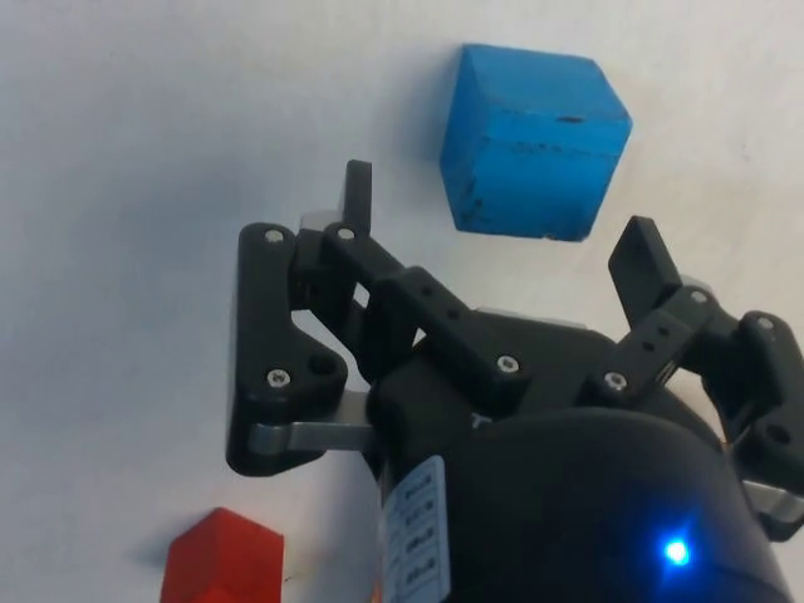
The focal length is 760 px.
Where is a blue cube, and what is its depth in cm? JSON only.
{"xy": [540, 124], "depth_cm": 24.8}
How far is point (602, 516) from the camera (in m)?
0.105
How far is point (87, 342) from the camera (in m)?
0.356
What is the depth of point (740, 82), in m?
0.298
